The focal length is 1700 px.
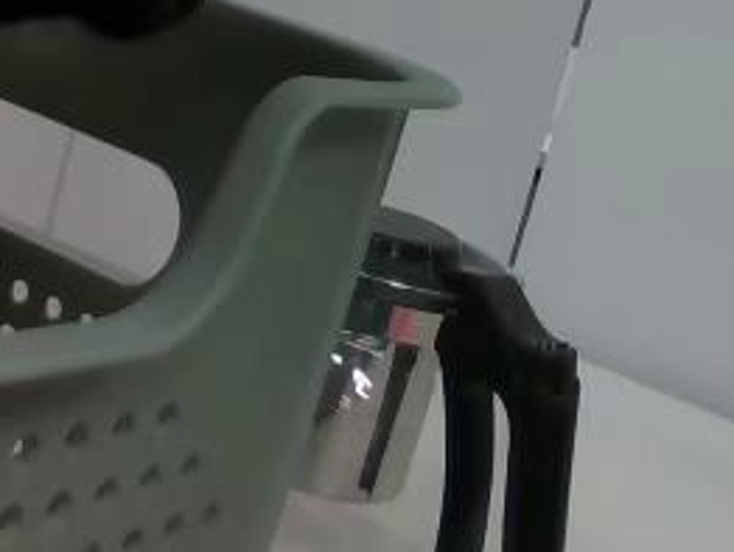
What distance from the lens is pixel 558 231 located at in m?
0.94

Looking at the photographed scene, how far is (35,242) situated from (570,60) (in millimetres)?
583

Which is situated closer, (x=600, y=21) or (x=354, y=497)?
(x=354, y=497)

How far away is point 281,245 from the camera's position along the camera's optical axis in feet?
0.88

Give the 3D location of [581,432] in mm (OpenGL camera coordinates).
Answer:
(100, -74, -804)

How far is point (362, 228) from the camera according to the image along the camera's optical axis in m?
0.29

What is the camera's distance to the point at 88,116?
0.37 metres

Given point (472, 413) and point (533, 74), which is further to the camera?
point (533, 74)

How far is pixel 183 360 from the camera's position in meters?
0.26

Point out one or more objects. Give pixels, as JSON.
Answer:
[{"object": "jug", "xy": [438, 466]}]

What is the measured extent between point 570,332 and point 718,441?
12.9 centimetres

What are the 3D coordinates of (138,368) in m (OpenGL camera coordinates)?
(-0.032, -0.013, -0.249)

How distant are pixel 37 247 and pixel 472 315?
15.6 centimetres

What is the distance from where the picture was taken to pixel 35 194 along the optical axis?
67.1 cm

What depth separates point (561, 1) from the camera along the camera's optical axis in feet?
2.96

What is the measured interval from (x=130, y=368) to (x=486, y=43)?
655 millimetres

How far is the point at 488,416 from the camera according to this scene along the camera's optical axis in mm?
507

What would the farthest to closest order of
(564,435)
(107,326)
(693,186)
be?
(693,186)
(564,435)
(107,326)
